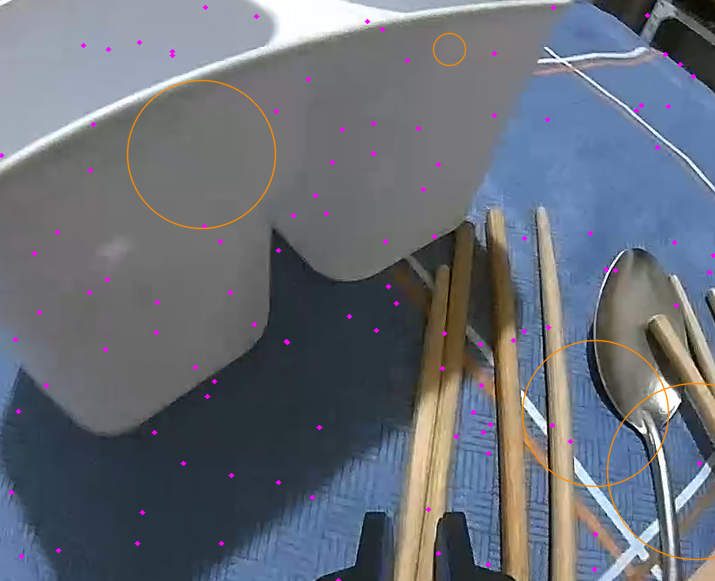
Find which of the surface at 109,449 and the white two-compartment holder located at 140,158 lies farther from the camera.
surface at 109,449
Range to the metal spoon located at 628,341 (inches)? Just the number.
6.0
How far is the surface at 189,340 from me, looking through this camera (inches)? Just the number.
4.8
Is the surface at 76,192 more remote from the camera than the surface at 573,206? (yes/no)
no
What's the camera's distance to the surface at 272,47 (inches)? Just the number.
3.0
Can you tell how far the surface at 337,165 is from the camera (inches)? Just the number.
4.6
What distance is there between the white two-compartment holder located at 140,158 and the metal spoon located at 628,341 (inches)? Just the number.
5.7
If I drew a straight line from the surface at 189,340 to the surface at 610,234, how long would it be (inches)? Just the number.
6.4
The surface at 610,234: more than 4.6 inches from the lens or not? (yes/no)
yes
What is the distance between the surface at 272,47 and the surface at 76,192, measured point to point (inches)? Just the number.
1.4
